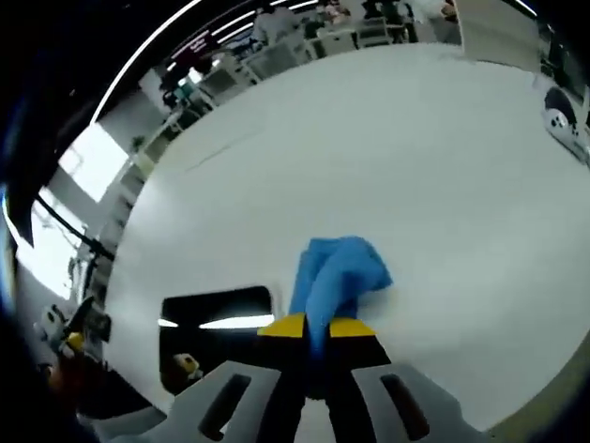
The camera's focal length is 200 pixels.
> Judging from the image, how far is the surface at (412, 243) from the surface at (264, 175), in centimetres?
About 24.1 cm
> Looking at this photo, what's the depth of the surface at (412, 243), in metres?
About 0.164 m
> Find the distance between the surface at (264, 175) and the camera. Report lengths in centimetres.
About 31.6 cm
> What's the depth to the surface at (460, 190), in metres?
About 0.163 m
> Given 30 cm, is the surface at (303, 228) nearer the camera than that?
Yep
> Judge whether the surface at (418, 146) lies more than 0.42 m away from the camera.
Nope
